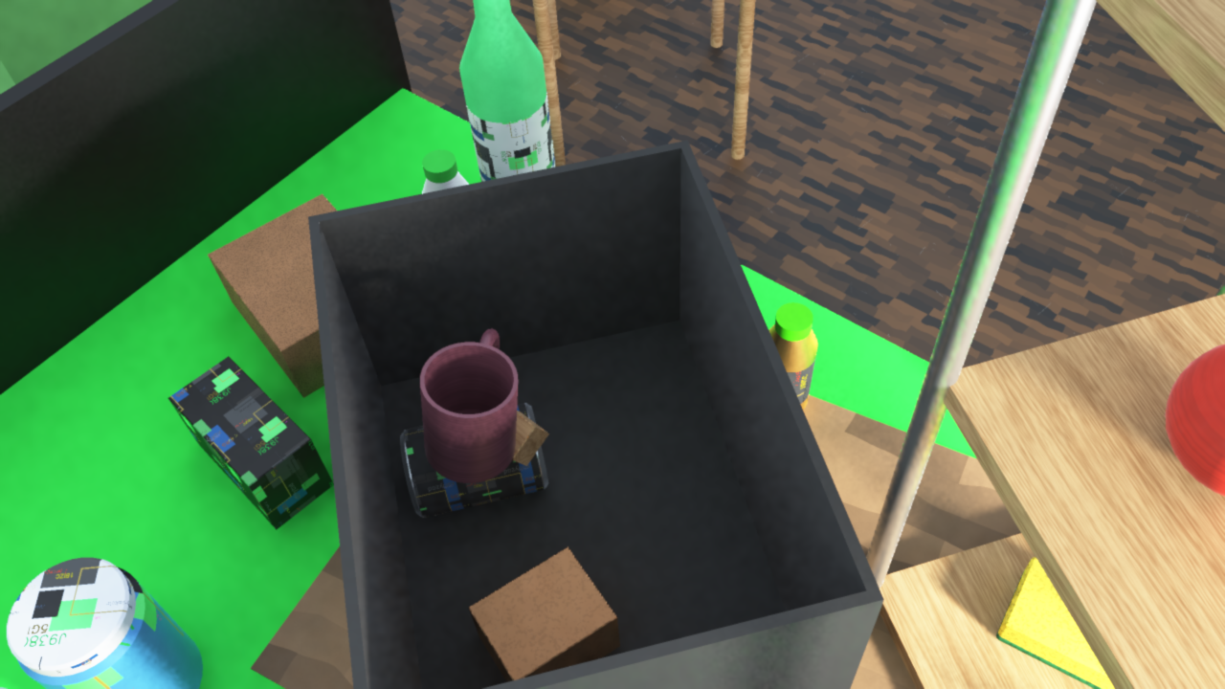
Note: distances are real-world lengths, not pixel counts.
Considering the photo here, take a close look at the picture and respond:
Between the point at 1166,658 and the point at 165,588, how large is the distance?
0.730 meters

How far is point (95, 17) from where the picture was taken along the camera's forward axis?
1563 millimetres

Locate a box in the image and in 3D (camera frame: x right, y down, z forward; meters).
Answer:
(253,441), at (-0.292, 0.079, 0.867)

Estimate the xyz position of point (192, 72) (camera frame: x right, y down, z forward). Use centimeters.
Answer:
(-39.4, -25.6, 100.2)

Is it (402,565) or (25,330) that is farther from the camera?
(25,330)

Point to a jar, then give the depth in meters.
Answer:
(99, 632), 0.704 meters

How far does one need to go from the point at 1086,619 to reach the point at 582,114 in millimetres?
1981

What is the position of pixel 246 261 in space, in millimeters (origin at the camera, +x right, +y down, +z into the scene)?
(-340, -77, 991)

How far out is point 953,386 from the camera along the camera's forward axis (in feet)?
1.990

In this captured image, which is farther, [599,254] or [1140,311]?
[1140,311]

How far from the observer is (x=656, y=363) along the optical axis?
0.983 m

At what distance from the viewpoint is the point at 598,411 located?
953 mm

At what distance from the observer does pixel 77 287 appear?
1.014 meters

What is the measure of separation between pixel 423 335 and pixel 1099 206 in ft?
5.491

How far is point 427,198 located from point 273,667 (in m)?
0.382

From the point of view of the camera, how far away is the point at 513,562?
868 mm

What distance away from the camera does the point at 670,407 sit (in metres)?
0.953

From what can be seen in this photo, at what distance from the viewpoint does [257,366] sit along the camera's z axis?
1.008 metres

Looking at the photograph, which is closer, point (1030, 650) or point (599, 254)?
point (1030, 650)
